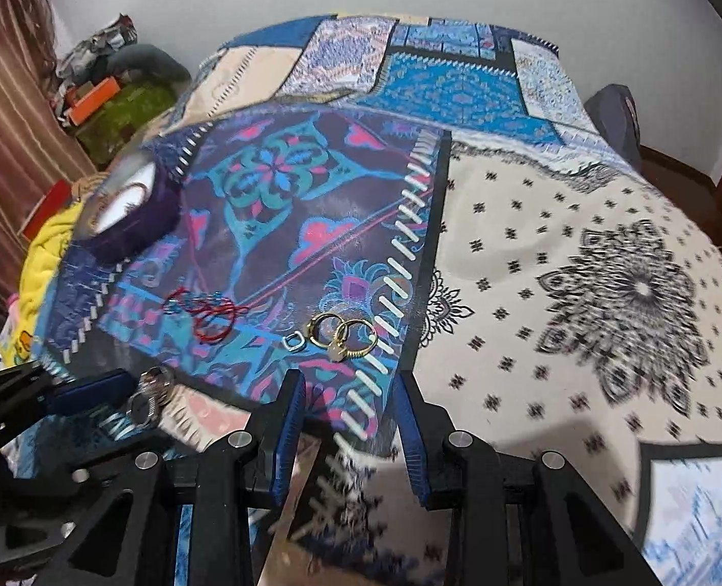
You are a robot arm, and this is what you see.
(1) Tell me which of pixel 351,471 and pixel 453,498 sits nearer to the lens. Reply in plain English.
Solution: Pixel 453,498 is closest.
(2) What is the distance between the camera and pixel 206,102? Reply in plain English.
Solution: Somewhere near 43.9 cm.
(3) Ranking pixel 514,471 and pixel 580,294 by distance from the camera, which comes out farther? Reply in plain English.
Solution: I'd go with pixel 580,294.
